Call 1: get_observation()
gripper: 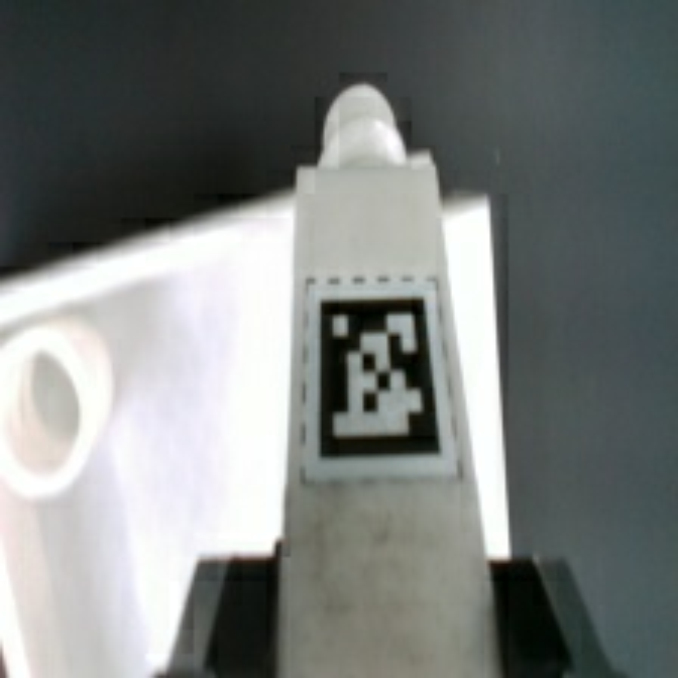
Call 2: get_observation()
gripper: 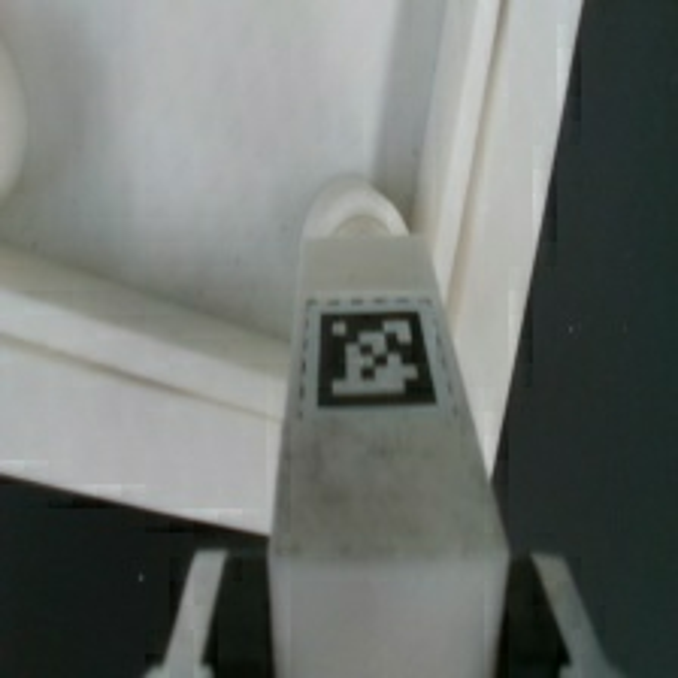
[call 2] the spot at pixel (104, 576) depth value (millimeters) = 168
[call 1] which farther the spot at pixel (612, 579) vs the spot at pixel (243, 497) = spot at pixel (612, 579)
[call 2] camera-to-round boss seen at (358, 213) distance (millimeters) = 132
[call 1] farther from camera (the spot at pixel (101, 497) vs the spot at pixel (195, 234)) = spot at pixel (101, 497)
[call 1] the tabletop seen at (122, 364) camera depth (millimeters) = 184
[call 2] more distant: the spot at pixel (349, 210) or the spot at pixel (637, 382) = spot at pixel (637, 382)
